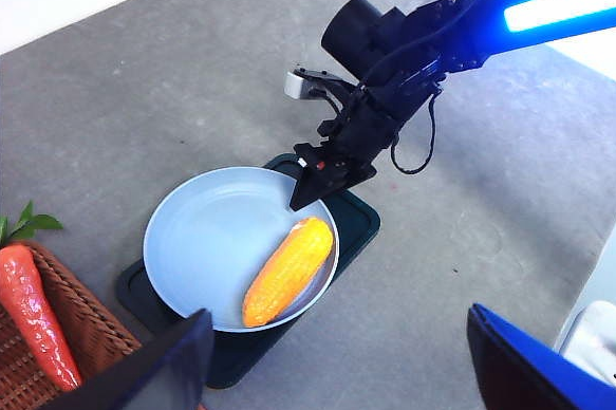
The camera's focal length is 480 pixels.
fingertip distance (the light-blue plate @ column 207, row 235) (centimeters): 44.3
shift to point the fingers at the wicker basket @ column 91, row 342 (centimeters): 21.9 to the left, then 18.9 down
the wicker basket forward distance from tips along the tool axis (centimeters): 24.6
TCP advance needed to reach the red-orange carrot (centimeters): 24.6
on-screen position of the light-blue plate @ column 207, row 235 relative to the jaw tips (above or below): above
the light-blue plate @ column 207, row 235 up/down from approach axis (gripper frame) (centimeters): 15.0 down
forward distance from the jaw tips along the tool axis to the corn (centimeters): 32.7
